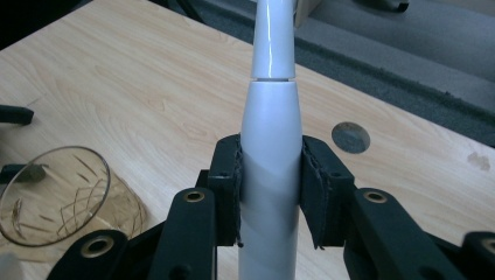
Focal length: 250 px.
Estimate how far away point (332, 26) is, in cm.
142.7
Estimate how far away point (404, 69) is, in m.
1.243
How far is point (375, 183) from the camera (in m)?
0.296
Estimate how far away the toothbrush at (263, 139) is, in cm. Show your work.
Real span ≈ 2.2 cm
Opposite edges: (240, 139), (301, 140)
Apparent span = √((301 − 240)² + (140 − 139)²) = 61 px
Depth = focal length × real span ÷ apparent span = 250 × 2.2 ÷ 61 = 9.0 cm
